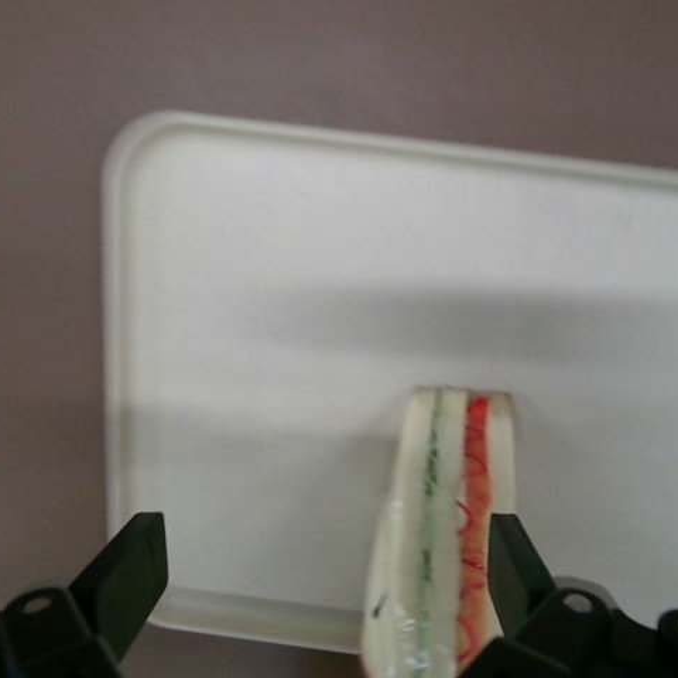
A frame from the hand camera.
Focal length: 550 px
- Euclidean distance to the tray at column 301, row 274 from fingertips: 0.127 m
